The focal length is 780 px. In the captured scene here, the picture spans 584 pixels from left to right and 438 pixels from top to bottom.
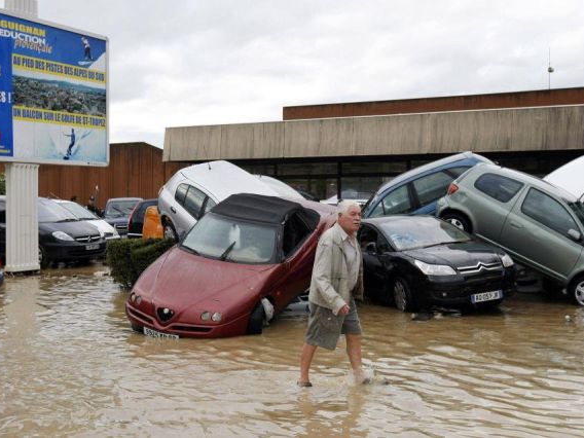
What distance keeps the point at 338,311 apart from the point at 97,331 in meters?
4.74

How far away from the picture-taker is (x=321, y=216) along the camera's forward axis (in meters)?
11.7

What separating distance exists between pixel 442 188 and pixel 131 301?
23.3ft

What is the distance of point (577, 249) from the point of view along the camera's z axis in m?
12.2

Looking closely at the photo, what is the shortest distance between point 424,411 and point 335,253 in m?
1.54

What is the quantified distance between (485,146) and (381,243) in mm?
11644

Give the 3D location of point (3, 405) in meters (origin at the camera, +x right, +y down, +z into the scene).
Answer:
(-2.47, 1.60, 6.63)

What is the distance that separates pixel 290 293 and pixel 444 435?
4956 mm

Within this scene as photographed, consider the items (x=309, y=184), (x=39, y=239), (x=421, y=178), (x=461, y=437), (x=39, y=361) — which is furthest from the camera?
(x=309, y=184)

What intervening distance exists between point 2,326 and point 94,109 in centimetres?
872

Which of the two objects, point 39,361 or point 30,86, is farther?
point 30,86

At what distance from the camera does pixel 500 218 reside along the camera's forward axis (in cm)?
1301

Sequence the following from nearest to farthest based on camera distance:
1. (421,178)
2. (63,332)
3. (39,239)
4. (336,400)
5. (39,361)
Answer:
(336,400) → (39,361) → (63,332) → (421,178) → (39,239)

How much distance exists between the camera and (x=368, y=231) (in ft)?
41.6

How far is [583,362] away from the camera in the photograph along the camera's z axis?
27.0 ft

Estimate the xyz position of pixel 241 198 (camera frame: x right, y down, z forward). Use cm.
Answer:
(-78, -31, 1189)

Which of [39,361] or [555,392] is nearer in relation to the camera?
[555,392]

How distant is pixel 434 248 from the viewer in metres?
11.7

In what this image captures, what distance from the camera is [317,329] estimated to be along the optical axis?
7.01 metres

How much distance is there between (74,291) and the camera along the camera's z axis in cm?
1451

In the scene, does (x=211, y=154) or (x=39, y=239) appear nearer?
(x=39, y=239)

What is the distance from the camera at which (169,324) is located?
30.8 feet

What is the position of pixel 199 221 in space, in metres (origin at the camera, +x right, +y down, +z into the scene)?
(-1.37, 0.04, 11.52)
